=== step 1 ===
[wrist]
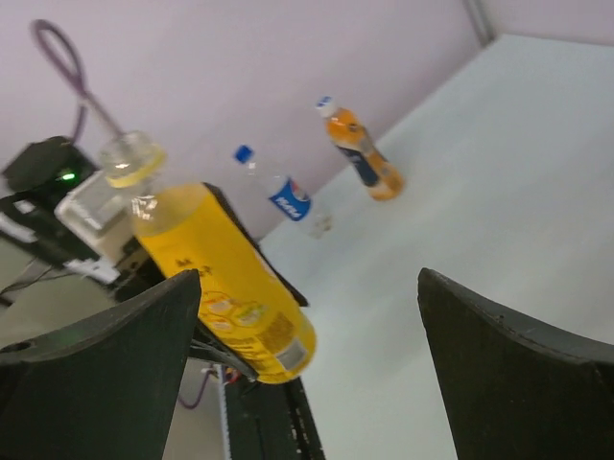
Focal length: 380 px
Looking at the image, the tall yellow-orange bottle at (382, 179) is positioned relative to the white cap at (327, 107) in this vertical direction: down.
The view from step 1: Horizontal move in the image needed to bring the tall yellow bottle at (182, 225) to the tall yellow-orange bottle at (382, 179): right.
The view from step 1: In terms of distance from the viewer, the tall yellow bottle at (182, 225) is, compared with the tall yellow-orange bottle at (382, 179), closer.
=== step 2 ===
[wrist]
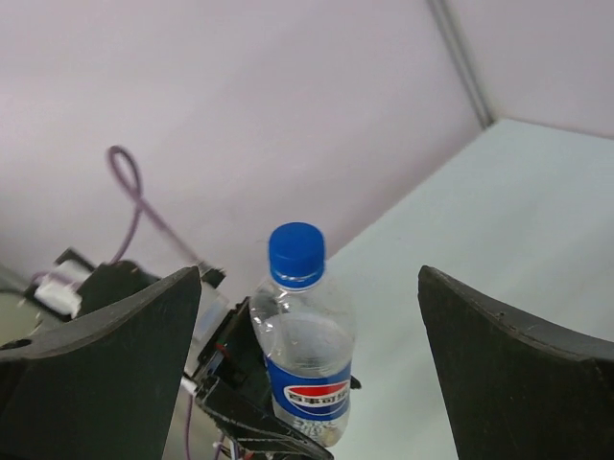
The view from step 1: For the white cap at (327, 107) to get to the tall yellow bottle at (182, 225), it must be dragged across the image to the left.
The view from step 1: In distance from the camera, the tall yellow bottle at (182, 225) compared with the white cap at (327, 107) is closer.
